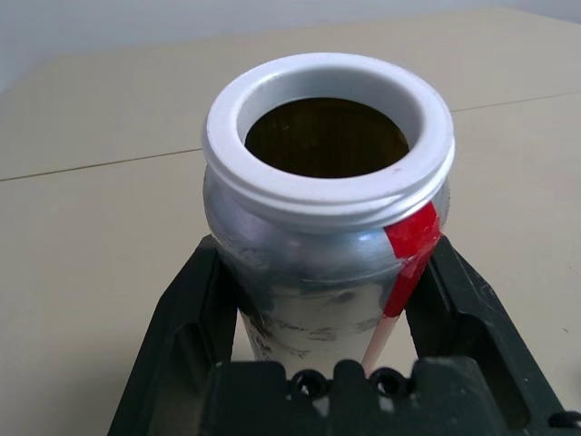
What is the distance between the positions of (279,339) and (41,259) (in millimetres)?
255

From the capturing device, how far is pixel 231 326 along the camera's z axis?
0.337 ft

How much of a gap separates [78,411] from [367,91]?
0.694ft

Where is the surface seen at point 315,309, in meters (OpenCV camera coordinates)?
(0.005, 0.020, 0.080)

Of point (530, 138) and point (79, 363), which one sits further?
point (530, 138)

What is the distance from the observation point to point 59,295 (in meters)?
0.244

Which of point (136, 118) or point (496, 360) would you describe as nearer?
point (496, 360)

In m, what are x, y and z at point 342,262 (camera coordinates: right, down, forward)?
(0.009, 0.008, 0.069)

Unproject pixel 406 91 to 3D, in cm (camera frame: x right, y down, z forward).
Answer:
(2.5, -2.8, 7.8)

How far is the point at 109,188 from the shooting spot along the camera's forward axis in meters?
0.339

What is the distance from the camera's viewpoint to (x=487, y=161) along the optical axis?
0.358 meters

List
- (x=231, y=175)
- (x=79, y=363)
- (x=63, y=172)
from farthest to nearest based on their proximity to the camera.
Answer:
(x=63, y=172)
(x=79, y=363)
(x=231, y=175)

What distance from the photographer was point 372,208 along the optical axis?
0.206ft

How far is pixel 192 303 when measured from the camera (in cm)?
8.2

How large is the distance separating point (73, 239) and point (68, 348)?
0.103 meters

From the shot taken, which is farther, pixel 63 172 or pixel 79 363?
pixel 63 172

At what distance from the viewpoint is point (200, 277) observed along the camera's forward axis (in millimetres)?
89

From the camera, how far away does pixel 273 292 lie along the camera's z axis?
0.261 ft

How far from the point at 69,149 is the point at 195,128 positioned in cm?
14.0

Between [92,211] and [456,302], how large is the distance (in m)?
0.317

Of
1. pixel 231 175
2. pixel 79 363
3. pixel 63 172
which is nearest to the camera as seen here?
pixel 231 175

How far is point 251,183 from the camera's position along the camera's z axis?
0.211 feet

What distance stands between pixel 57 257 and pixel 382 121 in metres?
0.279
